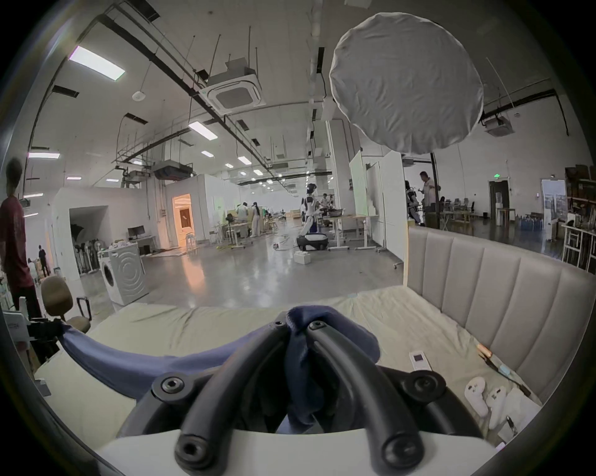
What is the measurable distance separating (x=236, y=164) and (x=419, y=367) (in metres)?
8.364

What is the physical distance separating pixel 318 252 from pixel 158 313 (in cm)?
337.7

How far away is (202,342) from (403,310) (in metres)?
0.903

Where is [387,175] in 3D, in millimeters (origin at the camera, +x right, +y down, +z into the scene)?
(1522, -1064, 2622)

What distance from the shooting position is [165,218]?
20.973 feet

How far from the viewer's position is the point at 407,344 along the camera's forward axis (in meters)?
0.469

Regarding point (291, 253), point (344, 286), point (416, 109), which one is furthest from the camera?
point (291, 253)

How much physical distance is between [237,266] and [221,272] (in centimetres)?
36.1

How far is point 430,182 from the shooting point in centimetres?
320.9

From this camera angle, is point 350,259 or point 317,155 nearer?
point 350,259

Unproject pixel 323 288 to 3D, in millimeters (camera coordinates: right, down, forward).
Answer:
(314, 619, 2072)

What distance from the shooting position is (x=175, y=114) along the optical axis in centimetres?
421.3

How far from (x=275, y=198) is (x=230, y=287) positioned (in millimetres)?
5471

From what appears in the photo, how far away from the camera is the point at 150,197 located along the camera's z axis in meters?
5.670

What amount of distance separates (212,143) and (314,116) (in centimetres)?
443.8

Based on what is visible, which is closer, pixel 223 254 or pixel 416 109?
pixel 416 109

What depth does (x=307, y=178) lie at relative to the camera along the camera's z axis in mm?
7367

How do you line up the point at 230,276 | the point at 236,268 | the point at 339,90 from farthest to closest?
the point at 236,268 > the point at 230,276 > the point at 339,90

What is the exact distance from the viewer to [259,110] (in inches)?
219.91

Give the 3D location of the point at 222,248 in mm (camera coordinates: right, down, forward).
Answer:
(-2559, 354, 5580)

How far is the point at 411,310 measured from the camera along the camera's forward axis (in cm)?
65.1

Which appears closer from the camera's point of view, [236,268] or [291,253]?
[236,268]

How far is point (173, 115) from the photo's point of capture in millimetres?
4226
